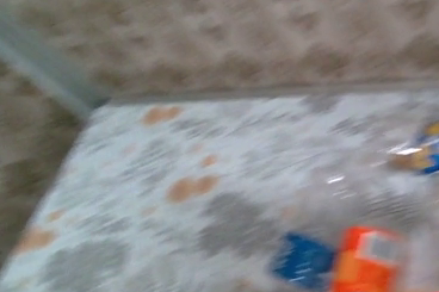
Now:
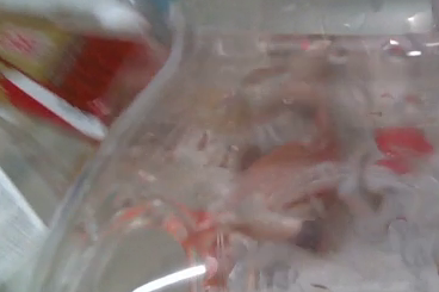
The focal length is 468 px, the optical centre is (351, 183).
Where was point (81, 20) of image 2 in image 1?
[256, 291]
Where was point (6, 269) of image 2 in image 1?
out of view
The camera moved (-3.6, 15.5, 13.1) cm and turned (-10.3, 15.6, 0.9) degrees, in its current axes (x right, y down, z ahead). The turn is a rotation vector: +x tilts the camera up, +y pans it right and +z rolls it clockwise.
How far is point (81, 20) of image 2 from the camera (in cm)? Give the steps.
In image 1: (256, 291)
Lens distortion: small
Corrected for the turn = (256, 291) rotated by (10.3, -15.6, -0.9) degrees = (117, 213)
Disparity in y = 213 - 20 = 193 px
Pixels from centre = 213 - 183 = 30 px
Depth = (focal length * move down - pixels from centre * move ahead) / disparity = (468 * 15.5 - 30 * 13.1) / 193 = (7254 - 393) / 193 = 6861 / 193 = 35.5 cm
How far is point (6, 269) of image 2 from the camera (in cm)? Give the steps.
In image 1: out of view, so can't triangulate
Estimated depth ≈ 23.5 cm
